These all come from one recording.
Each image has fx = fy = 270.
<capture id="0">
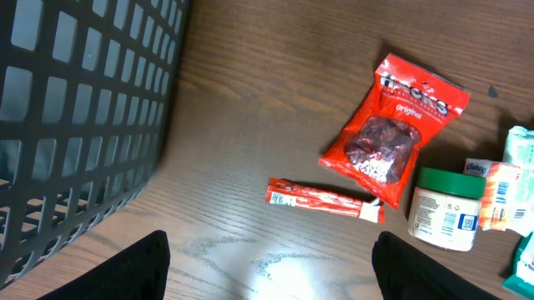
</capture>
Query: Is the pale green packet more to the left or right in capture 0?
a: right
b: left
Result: a
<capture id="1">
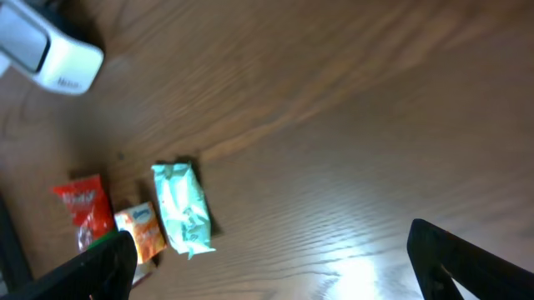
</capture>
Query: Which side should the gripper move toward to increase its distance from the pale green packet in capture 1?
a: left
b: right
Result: b
